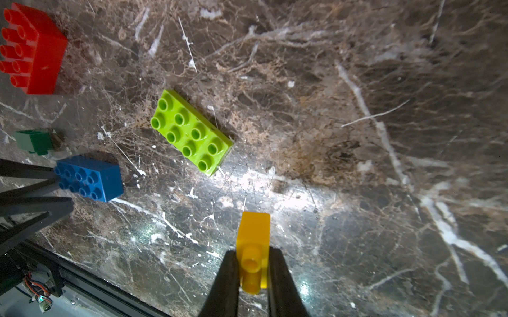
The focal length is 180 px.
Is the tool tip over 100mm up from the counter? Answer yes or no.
No.
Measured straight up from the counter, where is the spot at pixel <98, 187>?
20mm.
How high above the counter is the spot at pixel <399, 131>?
0mm.
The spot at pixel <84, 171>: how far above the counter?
20mm.
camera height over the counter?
124mm.
